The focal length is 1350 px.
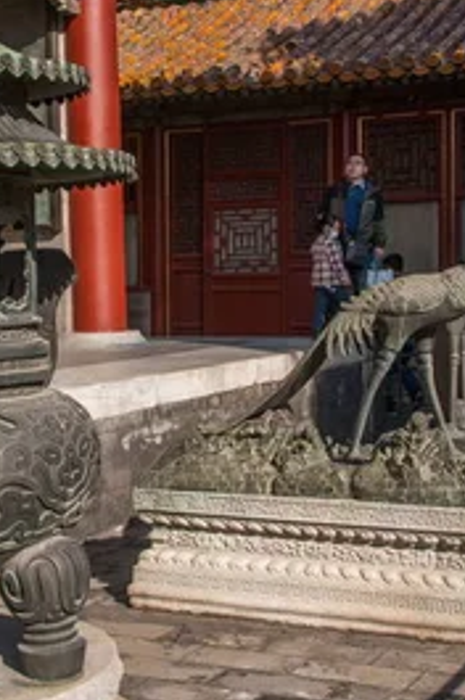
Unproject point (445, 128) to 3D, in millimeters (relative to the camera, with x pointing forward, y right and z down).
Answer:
(13238, 2057, -2160)

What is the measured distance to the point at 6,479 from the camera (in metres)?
3.17

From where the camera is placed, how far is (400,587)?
5553mm

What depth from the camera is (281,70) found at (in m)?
13.2

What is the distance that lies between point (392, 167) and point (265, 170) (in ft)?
4.39

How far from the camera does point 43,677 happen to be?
3.22m

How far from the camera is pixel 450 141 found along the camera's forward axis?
13208 millimetres

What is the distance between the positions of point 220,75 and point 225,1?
10.9 ft

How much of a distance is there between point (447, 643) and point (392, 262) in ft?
22.9

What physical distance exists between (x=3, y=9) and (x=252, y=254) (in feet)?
15.5

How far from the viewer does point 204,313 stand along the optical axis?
47.1 ft

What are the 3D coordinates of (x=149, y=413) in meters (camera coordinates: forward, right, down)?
(7.72, -0.48, 0.36)

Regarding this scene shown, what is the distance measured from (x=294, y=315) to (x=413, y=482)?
8251 mm

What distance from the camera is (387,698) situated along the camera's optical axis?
470 centimetres

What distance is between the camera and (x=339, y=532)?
18.7ft

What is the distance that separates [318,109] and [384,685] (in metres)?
9.59

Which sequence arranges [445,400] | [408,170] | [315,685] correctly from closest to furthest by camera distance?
[315,685], [445,400], [408,170]

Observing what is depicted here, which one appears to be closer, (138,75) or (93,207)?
(93,207)

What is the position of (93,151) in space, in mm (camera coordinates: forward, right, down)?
(3433, -356, -509)

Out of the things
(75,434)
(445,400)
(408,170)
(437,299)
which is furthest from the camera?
(408,170)

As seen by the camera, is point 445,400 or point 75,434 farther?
point 445,400

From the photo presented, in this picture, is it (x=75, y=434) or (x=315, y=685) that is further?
(x=315, y=685)

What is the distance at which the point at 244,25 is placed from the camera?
15312 mm
